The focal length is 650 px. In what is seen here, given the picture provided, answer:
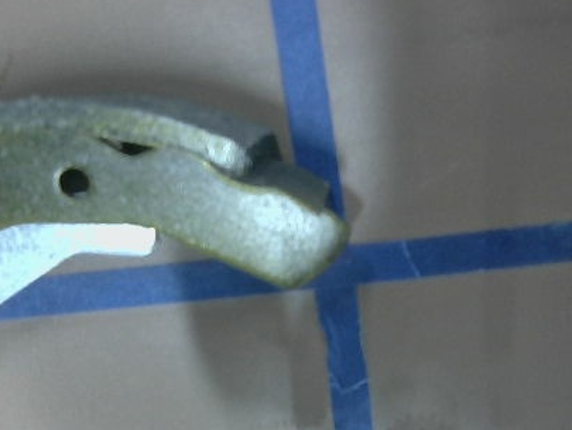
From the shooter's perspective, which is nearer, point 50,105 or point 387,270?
point 50,105

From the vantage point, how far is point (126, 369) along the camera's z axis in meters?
0.17

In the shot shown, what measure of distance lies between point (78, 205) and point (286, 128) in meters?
0.05

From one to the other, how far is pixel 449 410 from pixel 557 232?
53 millimetres

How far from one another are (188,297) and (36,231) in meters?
0.04

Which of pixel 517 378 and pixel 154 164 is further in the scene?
pixel 517 378

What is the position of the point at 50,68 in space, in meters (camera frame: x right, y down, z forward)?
(-0.053, -0.033, 0.157)

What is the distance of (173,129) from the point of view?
0.12 m

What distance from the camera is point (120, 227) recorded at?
0.477 feet

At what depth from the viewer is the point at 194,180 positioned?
0.13m

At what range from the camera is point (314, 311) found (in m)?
0.16

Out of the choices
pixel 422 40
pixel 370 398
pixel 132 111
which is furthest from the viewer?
pixel 370 398

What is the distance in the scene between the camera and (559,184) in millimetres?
148

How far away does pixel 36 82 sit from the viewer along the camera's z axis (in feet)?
0.52

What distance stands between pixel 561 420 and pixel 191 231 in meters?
0.10

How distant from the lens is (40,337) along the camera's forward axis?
0.17 m

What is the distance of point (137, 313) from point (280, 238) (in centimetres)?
5.2

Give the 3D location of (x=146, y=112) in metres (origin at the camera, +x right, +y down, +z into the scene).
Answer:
(-0.025, -0.019, 0.124)

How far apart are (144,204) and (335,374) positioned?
65mm

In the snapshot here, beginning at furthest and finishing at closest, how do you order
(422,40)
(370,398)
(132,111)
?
1. (370,398)
2. (422,40)
3. (132,111)

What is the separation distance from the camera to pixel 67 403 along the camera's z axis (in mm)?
175

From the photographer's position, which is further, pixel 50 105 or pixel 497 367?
pixel 497 367

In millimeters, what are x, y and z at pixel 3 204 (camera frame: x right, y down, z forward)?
(-60, -2, 146)
